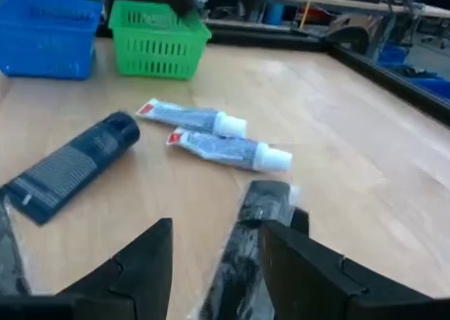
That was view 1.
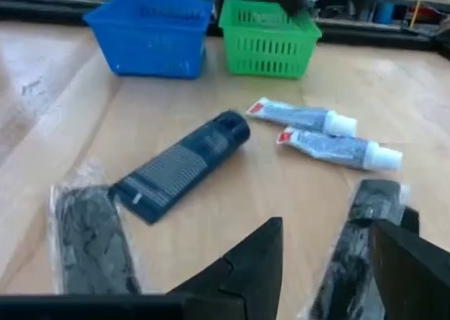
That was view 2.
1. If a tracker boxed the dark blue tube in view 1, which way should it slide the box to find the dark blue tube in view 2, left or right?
Right.
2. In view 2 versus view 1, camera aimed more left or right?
Left.
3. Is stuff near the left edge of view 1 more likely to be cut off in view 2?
No.
